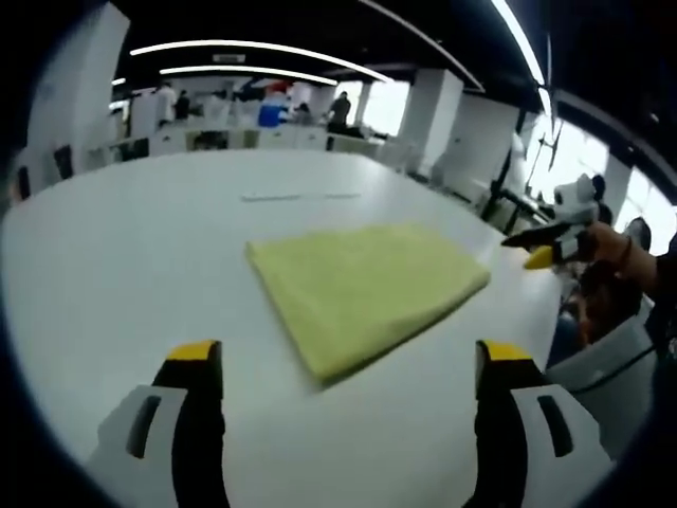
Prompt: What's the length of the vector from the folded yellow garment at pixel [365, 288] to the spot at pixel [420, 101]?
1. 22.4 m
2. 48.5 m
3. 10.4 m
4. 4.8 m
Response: 4

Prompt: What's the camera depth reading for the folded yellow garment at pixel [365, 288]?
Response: 0.3 m.

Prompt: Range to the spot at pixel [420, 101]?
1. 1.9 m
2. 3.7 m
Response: 2

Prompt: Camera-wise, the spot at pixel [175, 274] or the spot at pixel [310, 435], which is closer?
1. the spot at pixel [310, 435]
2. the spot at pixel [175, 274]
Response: 1

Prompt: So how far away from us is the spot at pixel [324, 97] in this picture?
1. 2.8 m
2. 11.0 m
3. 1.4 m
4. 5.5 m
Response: 4

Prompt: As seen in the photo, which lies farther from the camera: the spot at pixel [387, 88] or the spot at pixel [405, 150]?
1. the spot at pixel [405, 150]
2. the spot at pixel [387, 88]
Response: 2

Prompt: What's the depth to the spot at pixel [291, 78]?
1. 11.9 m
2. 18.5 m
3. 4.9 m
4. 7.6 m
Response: 3

